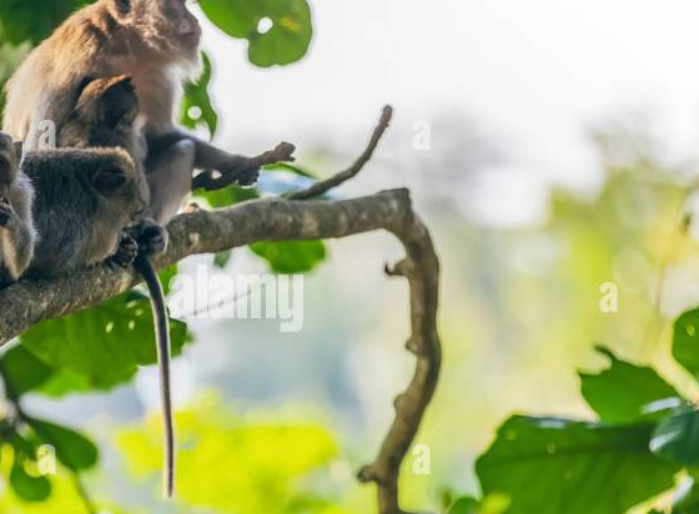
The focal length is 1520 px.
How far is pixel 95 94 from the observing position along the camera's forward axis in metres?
3.66

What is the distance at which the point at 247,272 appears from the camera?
12.5ft

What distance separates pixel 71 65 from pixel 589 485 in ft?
5.31

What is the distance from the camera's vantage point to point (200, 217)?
314 centimetres

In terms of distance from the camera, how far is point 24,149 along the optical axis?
132 inches

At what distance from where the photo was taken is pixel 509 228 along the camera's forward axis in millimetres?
22817

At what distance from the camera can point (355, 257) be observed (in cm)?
1649

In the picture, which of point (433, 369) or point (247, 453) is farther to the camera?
point (247, 453)

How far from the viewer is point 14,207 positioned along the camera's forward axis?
2832 mm

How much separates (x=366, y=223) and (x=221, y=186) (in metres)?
0.56

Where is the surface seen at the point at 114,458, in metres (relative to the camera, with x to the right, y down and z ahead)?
(-1.18, 1.01, 7.53)

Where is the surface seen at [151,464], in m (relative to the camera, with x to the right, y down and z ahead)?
(-0.83, 0.87, 6.31)

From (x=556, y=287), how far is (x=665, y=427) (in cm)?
1824

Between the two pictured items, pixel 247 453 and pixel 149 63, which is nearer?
pixel 149 63

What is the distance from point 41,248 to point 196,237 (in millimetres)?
321

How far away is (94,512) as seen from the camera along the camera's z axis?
3.59 metres

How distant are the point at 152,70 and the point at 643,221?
1645cm

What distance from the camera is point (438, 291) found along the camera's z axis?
12.0ft

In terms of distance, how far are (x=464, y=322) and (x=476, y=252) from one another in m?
2.79

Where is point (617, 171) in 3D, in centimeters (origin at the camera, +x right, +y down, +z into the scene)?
(355, -113, 2068)
